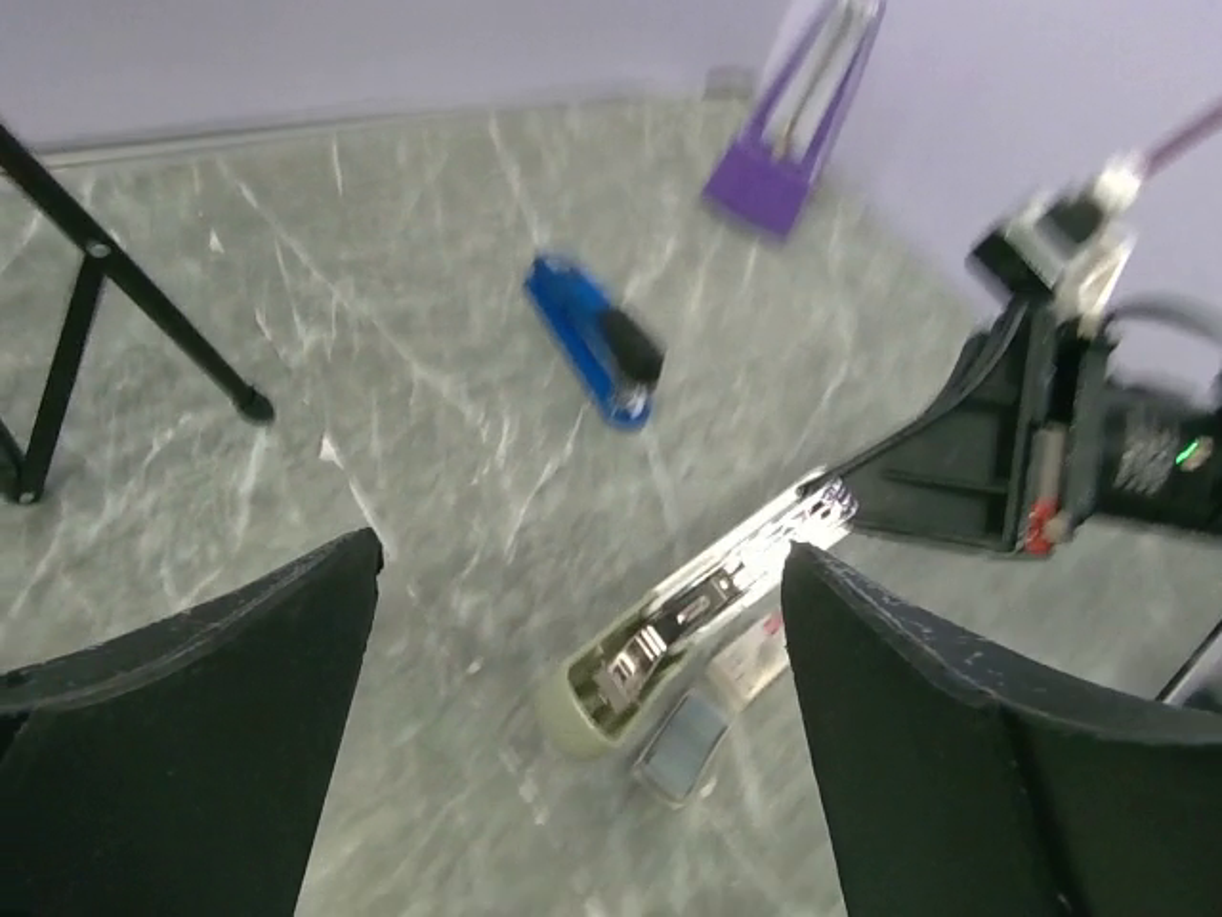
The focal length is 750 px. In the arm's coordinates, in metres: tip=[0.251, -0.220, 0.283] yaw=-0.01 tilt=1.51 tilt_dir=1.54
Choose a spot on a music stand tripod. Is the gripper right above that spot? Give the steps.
Music stand tripod: at (104, 258)
Going straight down, the gripper lands at: (455, 814)
Offset right in the picture: about -0.185 m
Offset up in the picture: about 0.175 m
Picture right, in the arm's axes = (cos(yaw), sin(yaw)) = (cos(-0.01), sin(-0.01)) = (1.000, -0.010)
Picture up, in the arm's axes = (-sin(yaw), cos(yaw)) = (0.010, 1.000)
Move = offset right * picture right + offset up * picture up = -0.185 * (1.000, -0.010) + 0.175 * (0.010, 1.000) = (-0.183, 0.177) m
Goal = tip + move = (0.251, -0.220) + (-0.183, 0.177) = (0.068, -0.043) m
Length of the move = sqrt((-0.183)^2 + 0.177^2) = 0.255 m
Lined up (within 0.02 m)? 0.255 >= 0.02, so no
